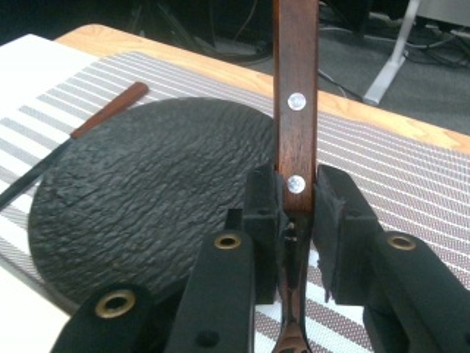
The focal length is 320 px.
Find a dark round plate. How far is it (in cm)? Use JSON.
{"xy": [140, 190], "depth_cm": 25.7}
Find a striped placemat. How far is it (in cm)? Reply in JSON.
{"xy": [420, 180], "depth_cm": 27.7}
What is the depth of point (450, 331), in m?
0.048
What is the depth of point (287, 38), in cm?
8.8
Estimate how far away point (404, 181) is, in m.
0.276
